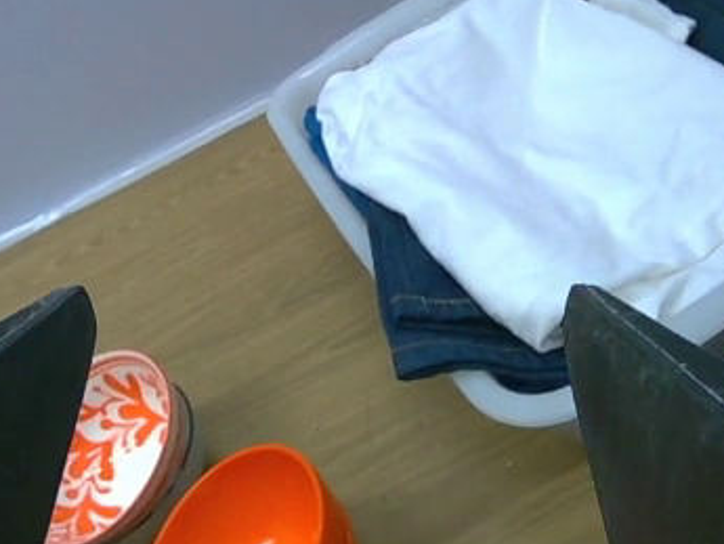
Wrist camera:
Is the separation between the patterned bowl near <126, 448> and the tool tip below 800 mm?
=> yes
